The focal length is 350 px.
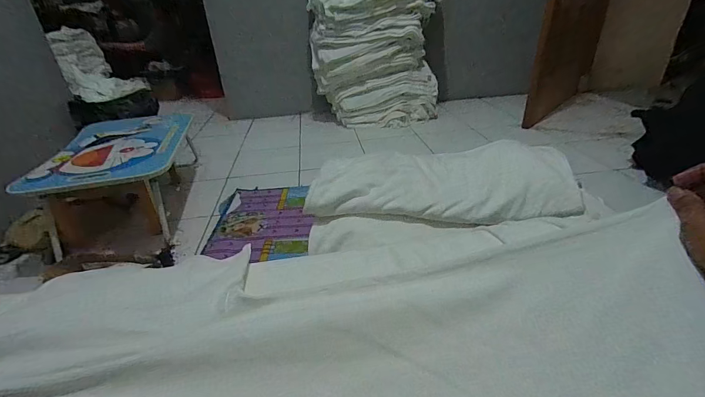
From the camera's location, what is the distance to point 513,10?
1.785 m

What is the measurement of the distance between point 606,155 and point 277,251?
140.5 cm

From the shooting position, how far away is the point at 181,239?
1138 millimetres

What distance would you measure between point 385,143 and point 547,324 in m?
1.522

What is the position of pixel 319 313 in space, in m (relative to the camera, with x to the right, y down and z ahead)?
(-0.030, 0.102, 0.311)

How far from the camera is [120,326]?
0.289m

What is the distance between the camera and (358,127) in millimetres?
2069

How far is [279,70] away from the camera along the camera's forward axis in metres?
2.344

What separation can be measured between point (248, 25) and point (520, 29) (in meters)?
1.573

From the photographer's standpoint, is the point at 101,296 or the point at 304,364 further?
the point at 101,296

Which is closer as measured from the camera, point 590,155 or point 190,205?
point 190,205

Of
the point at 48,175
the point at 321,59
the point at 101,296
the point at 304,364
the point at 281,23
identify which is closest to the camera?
the point at 304,364

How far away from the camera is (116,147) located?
3.863 feet

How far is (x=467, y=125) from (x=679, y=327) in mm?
2089

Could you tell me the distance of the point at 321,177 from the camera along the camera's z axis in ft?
2.535

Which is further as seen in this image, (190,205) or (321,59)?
(321,59)

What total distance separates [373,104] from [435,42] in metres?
0.597

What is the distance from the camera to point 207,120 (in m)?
2.441

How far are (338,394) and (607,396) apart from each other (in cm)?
19.9

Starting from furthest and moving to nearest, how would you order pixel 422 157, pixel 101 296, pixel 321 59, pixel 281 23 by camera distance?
1. pixel 281 23
2. pixel 321 59
3. pixel 422 157
4. pixel 101 296

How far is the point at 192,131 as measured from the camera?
221.1 centimetres

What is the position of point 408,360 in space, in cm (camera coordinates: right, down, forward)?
(4.5, 13.1, 28.1)

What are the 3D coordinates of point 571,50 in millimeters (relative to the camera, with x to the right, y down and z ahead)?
(1395, -943, 2219)
